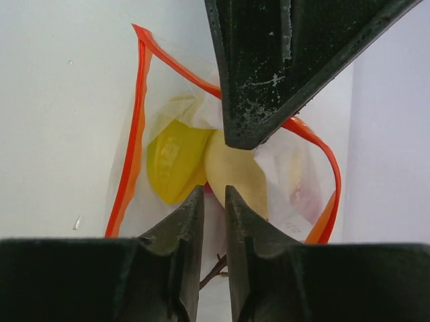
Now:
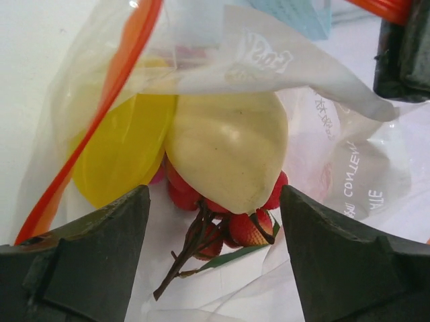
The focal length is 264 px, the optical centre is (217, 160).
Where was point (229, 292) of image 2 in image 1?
hidden
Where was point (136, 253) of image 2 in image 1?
on the gripper
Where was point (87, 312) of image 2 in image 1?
on the gripper
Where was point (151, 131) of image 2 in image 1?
moved
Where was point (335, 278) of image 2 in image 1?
on the gripper
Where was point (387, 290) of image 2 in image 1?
on the gripper
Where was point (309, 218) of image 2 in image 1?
on the gripper
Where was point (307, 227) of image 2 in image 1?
on the gripper
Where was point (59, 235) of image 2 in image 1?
on the gripper
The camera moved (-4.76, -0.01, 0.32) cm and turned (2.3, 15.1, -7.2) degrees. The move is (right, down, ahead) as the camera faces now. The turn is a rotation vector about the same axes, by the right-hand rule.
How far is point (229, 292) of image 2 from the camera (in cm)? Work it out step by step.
In image 1: hidden, so can't triangulate
Depth by eye ≈ 37.0 cm
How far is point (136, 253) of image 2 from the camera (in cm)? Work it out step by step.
In image 1: it moves with the camera, so can't triangulate
Depth by eye ≈ 12.4 cm
